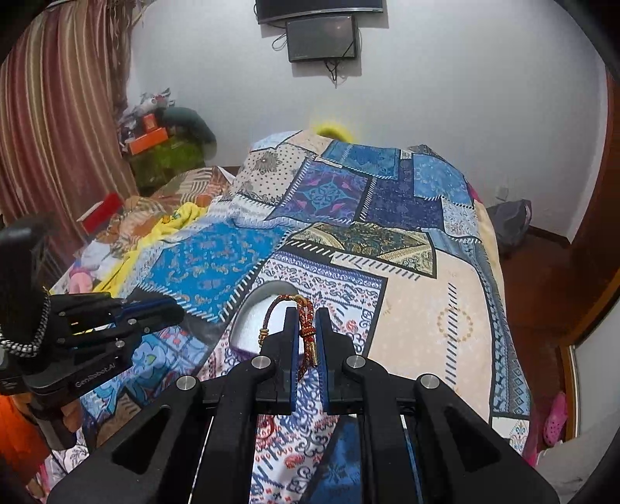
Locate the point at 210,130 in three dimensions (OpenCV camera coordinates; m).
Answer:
(-0.692, -0.954, 1.542)

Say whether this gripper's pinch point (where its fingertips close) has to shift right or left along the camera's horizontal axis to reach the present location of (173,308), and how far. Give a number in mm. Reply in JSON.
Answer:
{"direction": "left", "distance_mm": 105}

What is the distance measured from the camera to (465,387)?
0.613ft

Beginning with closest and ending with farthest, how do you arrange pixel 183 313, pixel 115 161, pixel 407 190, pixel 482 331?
1. pixel 183 313
2. pixel 482 331
3. pixel 407 190
4. pixel 115 161

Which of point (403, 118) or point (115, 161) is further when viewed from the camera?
point (115, 161)

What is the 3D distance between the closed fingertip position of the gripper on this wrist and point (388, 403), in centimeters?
7.6

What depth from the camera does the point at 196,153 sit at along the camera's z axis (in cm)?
161.4

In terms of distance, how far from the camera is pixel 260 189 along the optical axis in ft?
2.04

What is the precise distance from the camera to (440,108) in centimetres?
100.3

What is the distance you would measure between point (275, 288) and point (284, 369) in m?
0.20

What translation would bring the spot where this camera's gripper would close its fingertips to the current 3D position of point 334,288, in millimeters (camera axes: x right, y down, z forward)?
(42, 6, 183)

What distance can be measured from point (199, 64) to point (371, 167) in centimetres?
156.3

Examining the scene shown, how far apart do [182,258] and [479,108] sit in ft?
5.17

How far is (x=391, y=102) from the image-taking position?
3.599 feet

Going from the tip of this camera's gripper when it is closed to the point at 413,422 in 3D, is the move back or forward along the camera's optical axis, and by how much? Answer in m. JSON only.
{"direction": "back", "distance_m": 0.071}

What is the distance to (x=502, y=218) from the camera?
1.02 meters

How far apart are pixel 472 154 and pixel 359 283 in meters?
1.40

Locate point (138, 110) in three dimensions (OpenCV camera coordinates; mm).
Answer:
(-1224, -1094, 1234)

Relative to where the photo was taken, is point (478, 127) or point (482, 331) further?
point (478, 127)

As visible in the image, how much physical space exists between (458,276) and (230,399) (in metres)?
0.37

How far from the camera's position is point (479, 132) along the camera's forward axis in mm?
981

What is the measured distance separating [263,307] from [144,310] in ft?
0.45

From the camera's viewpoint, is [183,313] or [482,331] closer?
[183,313]

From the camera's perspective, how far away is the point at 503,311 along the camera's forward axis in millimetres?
282

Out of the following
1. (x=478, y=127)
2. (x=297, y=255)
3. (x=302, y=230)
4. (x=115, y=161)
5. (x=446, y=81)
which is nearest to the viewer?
(x=297, y=255)

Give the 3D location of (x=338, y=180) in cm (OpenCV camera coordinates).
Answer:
(10.0, -20.7, 62.6)

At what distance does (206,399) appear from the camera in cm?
6.4
